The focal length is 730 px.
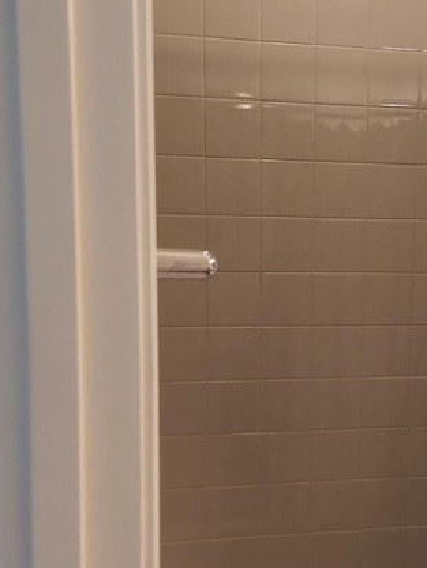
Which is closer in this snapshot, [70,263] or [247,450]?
[70,263]

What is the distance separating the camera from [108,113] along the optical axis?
1.44 feet

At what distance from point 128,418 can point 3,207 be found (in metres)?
0.14

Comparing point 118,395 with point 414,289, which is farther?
point 414,289

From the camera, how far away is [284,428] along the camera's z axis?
1.70 m

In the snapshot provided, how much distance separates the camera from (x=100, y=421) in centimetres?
43

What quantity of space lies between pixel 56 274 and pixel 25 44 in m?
0.12

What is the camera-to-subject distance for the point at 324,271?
171cm

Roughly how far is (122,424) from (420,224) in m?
1.43

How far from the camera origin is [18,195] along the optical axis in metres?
0.42

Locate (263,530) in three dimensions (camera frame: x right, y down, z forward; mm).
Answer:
(119, 589, 1688)

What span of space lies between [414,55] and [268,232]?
0.54 meters

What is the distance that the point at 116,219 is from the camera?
0.44 metres

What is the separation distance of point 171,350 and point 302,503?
49 centimetres

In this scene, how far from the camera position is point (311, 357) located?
67.4 inches

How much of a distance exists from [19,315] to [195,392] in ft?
4.21

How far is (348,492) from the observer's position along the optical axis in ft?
5.63

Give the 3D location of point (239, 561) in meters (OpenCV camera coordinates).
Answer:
(0.06, 0.66, 1.68)

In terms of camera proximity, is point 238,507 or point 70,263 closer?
point 70,263

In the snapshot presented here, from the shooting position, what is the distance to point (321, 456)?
5.61ft

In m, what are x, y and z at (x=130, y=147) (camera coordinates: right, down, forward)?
(-0.05, -0.08, 0.44)
